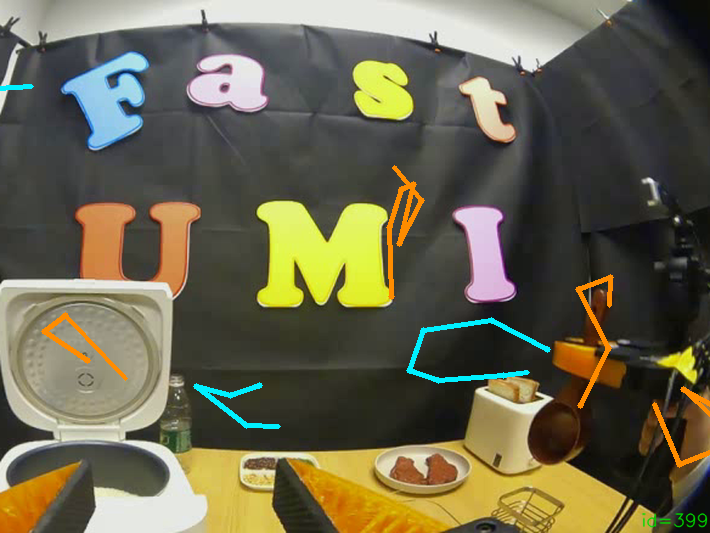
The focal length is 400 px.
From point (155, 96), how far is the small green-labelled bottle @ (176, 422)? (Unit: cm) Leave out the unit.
92.2

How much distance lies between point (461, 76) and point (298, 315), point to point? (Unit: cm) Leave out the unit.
97.8

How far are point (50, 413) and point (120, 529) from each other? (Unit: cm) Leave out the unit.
28.8

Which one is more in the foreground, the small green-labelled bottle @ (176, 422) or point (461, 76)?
small green-labelled bottle @ (176, 422)

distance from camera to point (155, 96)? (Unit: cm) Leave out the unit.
85.9

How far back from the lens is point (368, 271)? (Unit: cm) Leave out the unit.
93.3

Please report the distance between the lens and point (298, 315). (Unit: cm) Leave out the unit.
88.1

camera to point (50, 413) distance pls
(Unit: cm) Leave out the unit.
34.8

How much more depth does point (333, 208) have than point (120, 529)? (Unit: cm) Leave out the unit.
75.5

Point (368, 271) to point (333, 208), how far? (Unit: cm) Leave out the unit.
18.8

